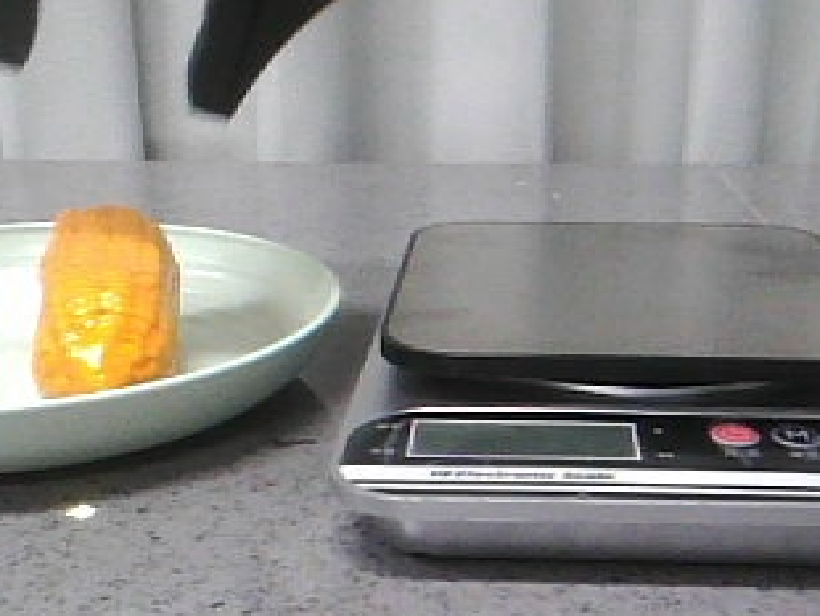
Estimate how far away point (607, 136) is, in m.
0.831
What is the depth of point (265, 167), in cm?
76.8
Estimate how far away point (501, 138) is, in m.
0.758
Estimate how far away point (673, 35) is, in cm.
78.4
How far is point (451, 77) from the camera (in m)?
0.764
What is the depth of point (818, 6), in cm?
77.9
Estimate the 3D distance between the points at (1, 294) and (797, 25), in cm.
52.3
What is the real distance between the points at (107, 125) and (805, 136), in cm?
42.0
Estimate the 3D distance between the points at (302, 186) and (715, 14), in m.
0.255
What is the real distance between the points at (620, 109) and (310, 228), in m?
0.214
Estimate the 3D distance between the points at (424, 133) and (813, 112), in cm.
23.9
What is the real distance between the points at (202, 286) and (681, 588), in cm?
25.1
